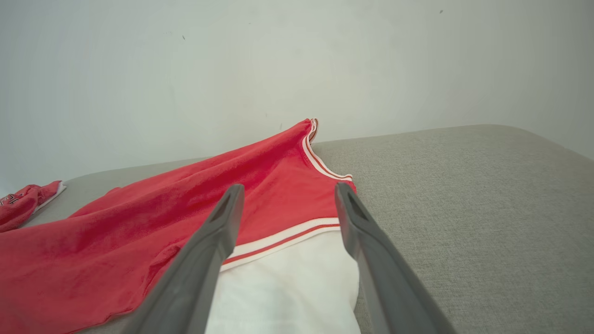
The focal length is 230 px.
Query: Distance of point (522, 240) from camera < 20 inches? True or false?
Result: true
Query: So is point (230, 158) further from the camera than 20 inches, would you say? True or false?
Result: false
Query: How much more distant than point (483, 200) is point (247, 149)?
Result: about 3.8 inches
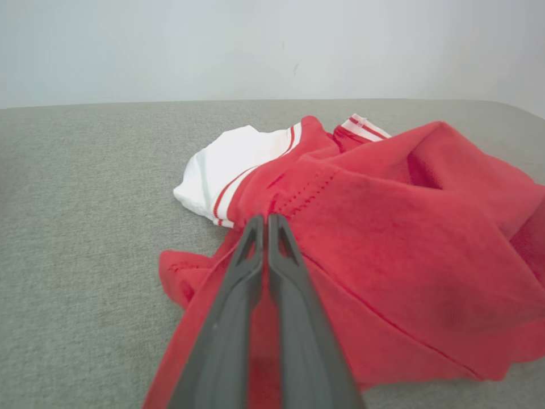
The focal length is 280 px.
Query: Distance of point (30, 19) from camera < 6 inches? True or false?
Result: false
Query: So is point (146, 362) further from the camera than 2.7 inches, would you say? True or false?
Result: true
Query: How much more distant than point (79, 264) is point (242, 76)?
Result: about 14.7 inches
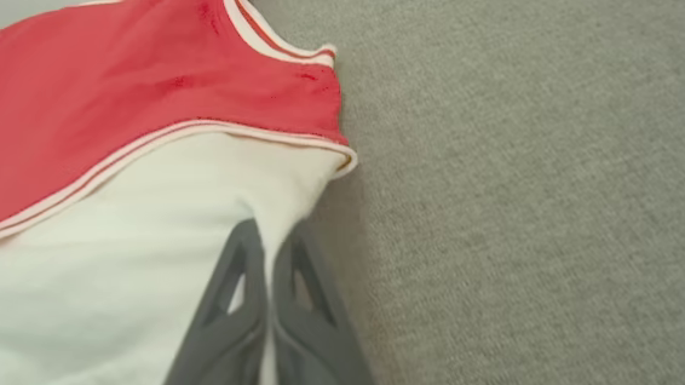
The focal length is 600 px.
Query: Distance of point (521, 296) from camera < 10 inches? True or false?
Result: true
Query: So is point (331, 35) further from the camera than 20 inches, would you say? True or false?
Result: false
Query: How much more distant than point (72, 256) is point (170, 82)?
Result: about 4.0 inches
